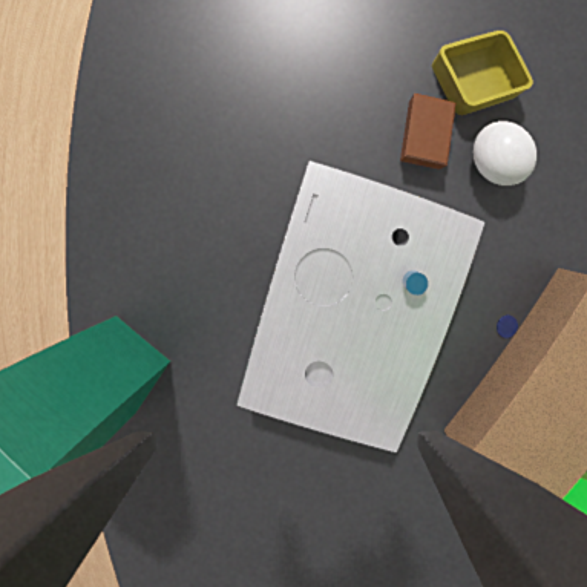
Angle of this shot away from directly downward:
10°
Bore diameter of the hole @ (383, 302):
1.3 cm
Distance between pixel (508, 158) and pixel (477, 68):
11.0 cm
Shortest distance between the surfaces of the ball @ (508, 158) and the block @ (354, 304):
4.1 cm
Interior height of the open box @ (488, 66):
3.2 cm
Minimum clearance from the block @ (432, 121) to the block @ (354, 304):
3.2 cm
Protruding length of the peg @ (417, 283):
1.6 cm
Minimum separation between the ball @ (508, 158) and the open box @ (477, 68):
1.9 cm
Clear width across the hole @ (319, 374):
2.3 cm
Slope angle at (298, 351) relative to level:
0°
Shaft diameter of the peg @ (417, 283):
1.7 cm
